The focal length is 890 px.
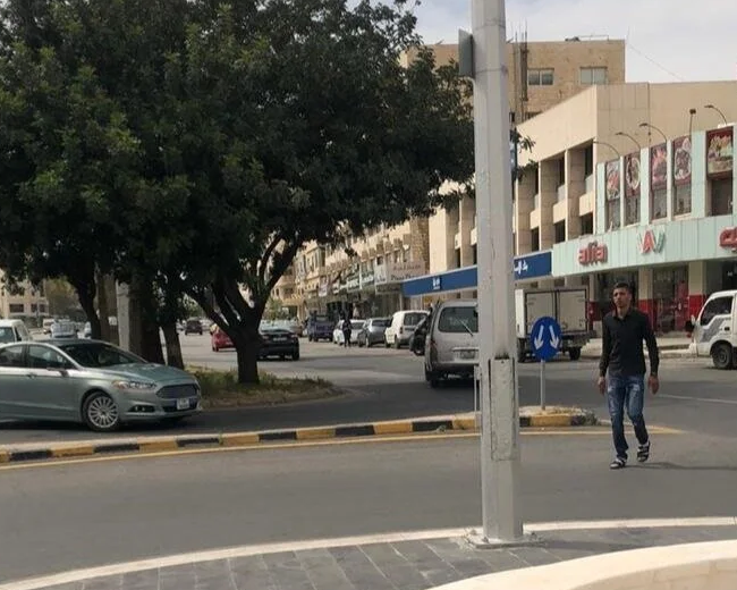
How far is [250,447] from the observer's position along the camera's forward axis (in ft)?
38.6

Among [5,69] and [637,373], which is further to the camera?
[5,69]

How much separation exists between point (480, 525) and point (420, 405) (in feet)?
30.0

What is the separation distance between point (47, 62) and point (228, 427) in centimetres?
692

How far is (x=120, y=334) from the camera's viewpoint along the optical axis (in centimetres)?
2035

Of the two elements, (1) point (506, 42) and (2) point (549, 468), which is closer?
(1) point (506, 42)

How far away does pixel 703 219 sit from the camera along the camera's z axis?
34.2 m

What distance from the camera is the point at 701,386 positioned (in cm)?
1904

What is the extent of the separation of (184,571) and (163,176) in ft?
33.4

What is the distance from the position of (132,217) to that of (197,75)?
8.98ft

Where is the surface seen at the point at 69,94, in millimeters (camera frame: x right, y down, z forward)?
(-4967, -3325, 14629)

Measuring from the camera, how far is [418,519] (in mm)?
7377

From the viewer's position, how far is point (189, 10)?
1734cm

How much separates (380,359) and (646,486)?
88.3 ft

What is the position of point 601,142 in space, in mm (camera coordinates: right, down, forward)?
(11357, -7431, 44139)

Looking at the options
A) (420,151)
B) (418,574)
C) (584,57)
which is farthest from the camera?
(584,57)

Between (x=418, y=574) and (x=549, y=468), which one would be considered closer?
(x=418, y=574)

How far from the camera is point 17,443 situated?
494 inches

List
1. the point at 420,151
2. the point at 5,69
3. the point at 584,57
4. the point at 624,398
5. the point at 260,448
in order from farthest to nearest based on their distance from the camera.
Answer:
the point at 584,57
the point at 420,151
the point at 5,69
the point at 260,448
the point at 624,398

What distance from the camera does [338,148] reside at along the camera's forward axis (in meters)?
16.7

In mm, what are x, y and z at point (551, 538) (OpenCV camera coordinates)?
(1320, 1756, 6401)

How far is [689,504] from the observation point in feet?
25.4

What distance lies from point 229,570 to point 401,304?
6584 cm
